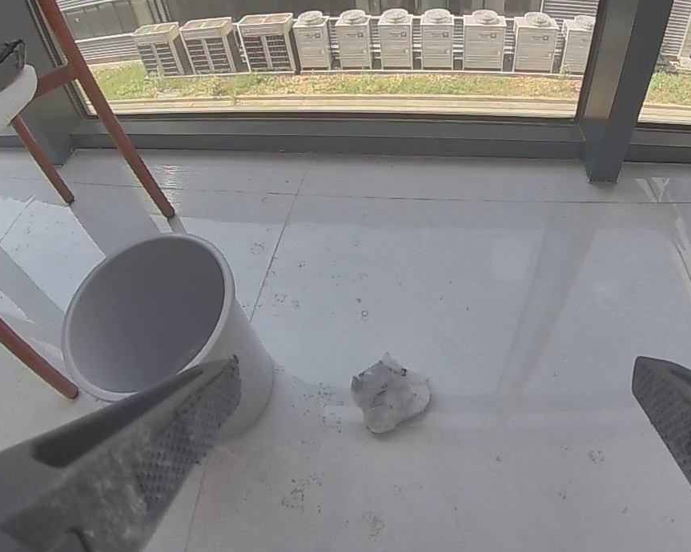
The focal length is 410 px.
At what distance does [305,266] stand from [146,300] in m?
0.294

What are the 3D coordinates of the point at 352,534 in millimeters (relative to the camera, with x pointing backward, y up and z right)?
(-536, -344, -3)

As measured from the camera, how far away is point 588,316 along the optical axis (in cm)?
63.2

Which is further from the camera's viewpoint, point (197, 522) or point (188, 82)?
point (188, 82)

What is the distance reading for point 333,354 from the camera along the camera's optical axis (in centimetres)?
69.0

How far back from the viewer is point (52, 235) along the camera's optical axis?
954mm

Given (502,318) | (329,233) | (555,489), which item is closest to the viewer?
(555,489)

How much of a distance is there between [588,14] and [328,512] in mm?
981

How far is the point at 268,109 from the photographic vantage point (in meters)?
1.037

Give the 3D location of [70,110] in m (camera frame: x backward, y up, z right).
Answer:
(-1.095, 0.435, -0.839)

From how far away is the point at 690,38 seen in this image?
0.589m

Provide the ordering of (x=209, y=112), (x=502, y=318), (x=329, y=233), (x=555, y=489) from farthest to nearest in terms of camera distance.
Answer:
(x=209, y=112)
(x=329, y=233)
(x=502, y=318)
(x=555, y=489)

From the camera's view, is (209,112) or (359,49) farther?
(209,112)

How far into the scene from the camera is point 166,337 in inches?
25.45

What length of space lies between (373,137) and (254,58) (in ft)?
1.170

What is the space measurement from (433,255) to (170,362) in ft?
1.569

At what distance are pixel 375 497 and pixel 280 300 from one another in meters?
0.360

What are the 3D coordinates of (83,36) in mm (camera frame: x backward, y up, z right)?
(-968, 603, -766)

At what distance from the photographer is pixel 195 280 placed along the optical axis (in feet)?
1.927

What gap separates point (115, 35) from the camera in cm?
94.7

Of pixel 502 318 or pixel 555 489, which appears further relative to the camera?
pixel 502 318

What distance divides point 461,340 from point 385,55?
626mm

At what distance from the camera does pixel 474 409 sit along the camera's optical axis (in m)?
0.597
